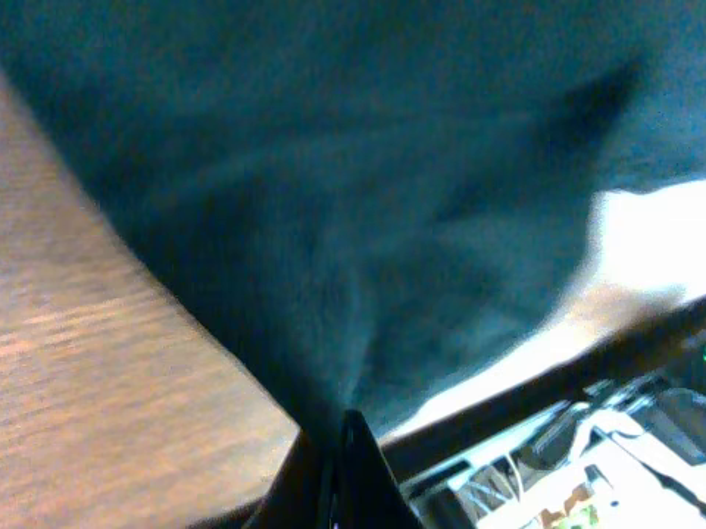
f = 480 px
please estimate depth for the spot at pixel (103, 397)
4.3 inches
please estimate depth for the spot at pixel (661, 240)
9.0 inches
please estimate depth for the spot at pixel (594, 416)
13.5 inches
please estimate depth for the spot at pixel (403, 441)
10.1 inches
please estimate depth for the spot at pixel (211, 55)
2.6 inches
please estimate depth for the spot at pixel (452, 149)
4.3 inches
